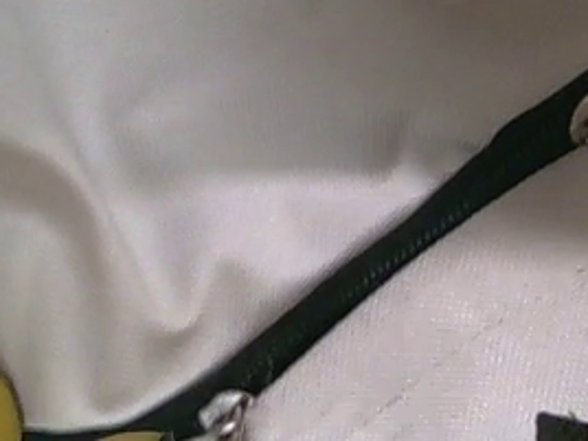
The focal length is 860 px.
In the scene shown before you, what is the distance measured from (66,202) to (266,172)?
0.036 metres

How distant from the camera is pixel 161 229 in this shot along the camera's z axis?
14.9 centimetres

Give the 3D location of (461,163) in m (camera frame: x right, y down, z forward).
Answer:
(0.026, -0.009, 0.133)

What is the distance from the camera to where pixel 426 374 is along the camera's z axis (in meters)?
0.139

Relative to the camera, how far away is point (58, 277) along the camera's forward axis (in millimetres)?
157

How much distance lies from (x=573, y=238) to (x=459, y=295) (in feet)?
0.066

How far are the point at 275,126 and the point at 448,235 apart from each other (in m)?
0.033

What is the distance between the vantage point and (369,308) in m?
0.141

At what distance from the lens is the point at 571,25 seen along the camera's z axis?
11.9 cm

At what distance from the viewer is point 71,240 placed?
154mm

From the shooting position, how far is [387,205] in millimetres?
138

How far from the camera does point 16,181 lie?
0.494ft

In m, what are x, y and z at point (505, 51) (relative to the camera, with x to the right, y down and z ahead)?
(0.031, -0.025, 0.123)

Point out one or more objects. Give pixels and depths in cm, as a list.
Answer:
- dark zipper [393, 242]: 13.8 cm

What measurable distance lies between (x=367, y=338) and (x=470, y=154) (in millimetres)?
35
